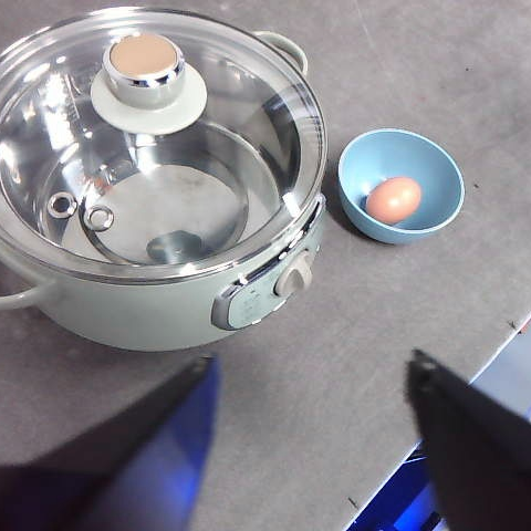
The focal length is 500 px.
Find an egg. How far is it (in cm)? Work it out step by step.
Pixel: (395, 199)
Opposite edges: (382, 182), (405, 217)
Span in the image = sqrt((405 - 382)^2 + (217 - 182)^2) = 42 px
Actual span ≈ 4.0 cm
Distance from the camera = focal length * actual span / span in the image = 500 * 4.0 / 42 = 47.6 cm
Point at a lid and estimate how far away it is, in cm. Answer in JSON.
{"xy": [170, 174], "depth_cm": 44.9}
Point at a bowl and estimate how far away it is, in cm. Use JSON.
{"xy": [379, 155], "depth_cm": 49.7}
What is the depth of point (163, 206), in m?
0.437
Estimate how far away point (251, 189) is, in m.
0.455
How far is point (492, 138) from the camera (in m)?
0.578
